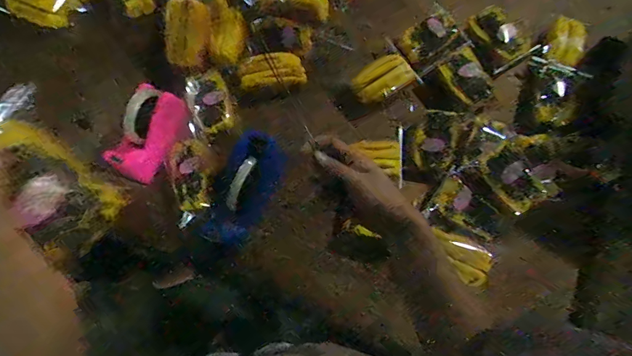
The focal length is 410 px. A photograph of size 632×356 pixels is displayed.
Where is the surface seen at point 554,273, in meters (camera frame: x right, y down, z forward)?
(0.359, 0.143, 0.622)

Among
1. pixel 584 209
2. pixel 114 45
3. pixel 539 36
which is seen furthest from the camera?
pixel 114 45

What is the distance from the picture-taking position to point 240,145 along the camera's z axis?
648 mm

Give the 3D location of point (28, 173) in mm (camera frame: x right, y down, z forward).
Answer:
(-197, -3, 283)

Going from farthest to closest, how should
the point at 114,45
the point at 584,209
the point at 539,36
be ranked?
the point at 114,45 → the point at 539,36 → the point at 584,209

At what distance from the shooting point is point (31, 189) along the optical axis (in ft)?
0.935

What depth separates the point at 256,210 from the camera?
65.9cm

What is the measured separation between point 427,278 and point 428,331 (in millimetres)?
80

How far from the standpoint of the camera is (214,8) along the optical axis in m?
0.693

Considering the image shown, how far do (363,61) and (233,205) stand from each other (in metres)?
0.338

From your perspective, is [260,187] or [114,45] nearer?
[260,187]

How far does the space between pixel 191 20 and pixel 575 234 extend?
68.5 cm

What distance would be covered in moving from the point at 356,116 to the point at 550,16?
0.323 metres

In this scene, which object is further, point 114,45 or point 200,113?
point 114,45

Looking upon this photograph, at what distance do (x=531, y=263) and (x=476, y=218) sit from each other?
0.103 metres

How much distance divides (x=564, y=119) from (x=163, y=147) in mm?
648

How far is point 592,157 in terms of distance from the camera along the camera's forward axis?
68.3cm

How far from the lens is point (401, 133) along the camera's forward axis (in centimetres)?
68.2

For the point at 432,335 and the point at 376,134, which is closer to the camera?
the point at 432,335

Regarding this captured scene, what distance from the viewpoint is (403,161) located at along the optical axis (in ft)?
2.245

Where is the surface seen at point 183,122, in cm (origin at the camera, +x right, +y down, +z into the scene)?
(-21.8, -9.0, 67.9)

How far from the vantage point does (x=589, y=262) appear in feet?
1.983

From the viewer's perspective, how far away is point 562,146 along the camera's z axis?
0.670 m
